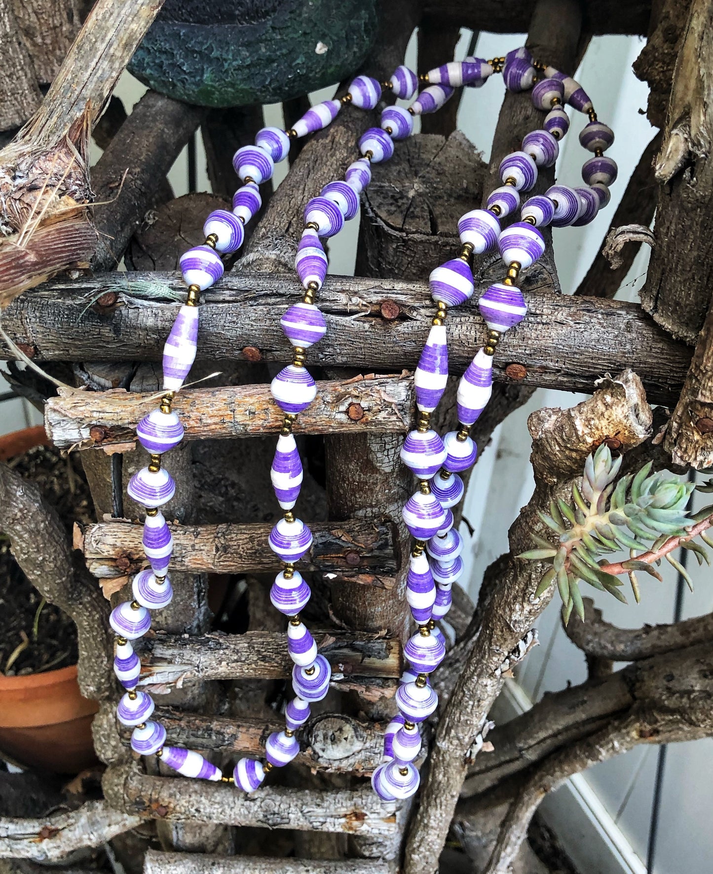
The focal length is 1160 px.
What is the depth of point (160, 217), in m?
0.45
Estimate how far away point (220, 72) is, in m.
0.44
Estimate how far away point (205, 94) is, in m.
0.44
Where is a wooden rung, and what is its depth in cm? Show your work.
Pixel: (228, 412)
Edge pixels: (45, 420), (412, 404)
Apparent size = √((412 - 45)² + (420 - 404)²) = 367 px
Real size ≈ 11.3 cm
Distance = focal length · real size / apparent size = 1160 · 11.3 / 367 = 35.7 cm
